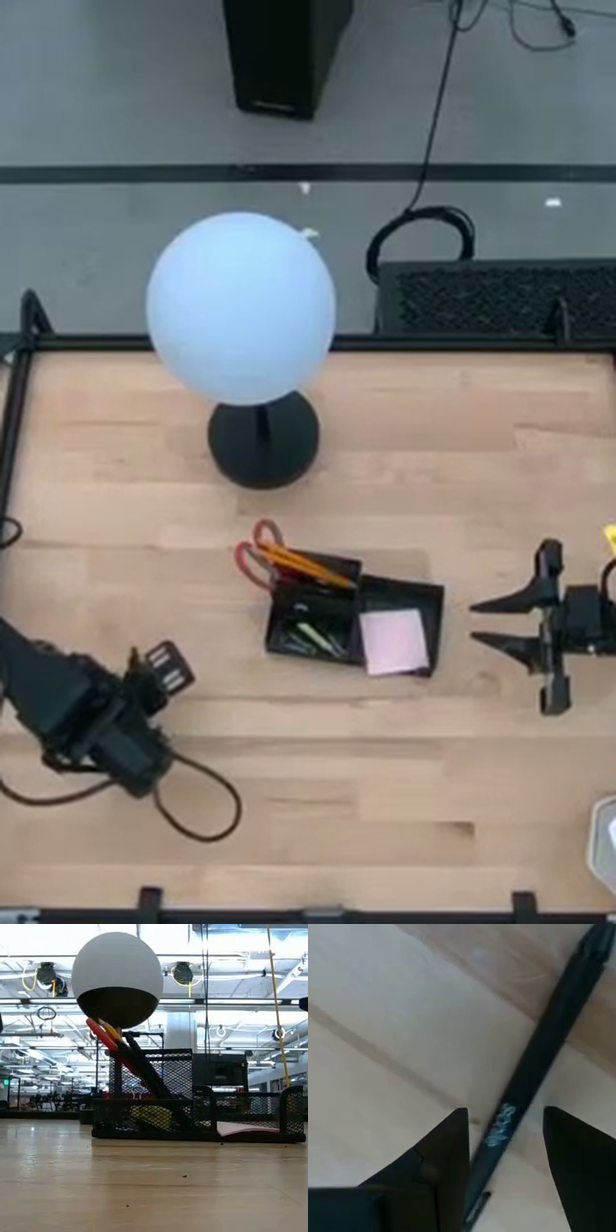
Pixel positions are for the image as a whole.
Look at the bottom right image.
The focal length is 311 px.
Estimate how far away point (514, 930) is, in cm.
9.3
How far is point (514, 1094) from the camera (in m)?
0.109
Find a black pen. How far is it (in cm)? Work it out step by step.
Position in the image: (548, 1051)
Edge pixels: (520, 1059), (547, 1073)
Span in the image = √((547 − 520)² + (1073 − 1059)²) = 30 px
Actual span ≈ 1.0 cm
Depth = focal length × actual span ÷ span in the image = 311 × 1.0 ÷ 30 = 10.4 cm
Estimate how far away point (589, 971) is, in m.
0.090
